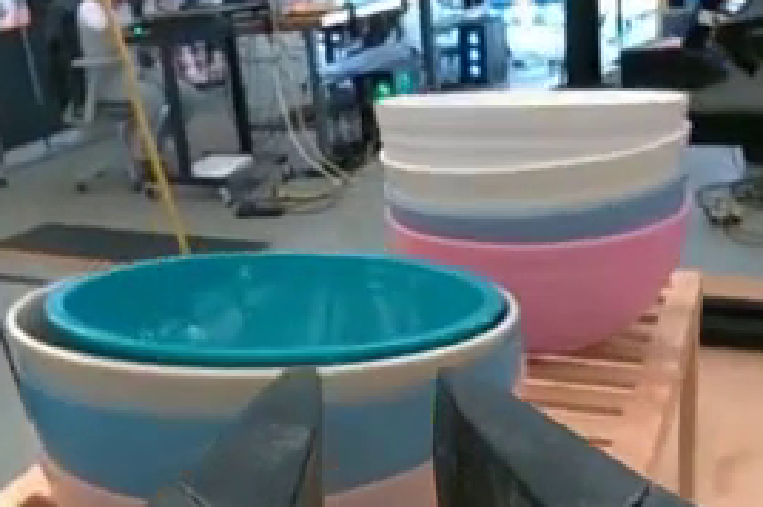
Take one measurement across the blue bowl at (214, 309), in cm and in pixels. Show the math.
Actual size ≈ 14.2 cm
Edges: (46, 309), (502, 309)
Apparent size = 502 - 46 = 456 px
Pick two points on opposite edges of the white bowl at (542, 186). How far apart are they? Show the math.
Actual size ≈ 13.1 cm
Edges: (391, 189), (683, 161)
Apparent size = √((683 - 391)² + (189 - 161)²) = 293 px
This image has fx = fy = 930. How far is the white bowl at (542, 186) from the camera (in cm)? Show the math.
Depth = focal length · actual size / apparent size = 930 · 13.1 / 293 = 41.6 cm
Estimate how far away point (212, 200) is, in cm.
450.4
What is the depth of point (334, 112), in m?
4.94
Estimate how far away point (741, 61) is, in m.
0.62
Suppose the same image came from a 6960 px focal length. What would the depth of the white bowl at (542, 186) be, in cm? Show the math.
Depth = focal length · actual size / apparent size = 6960 · 13.1 / 293 = 311.2 cm
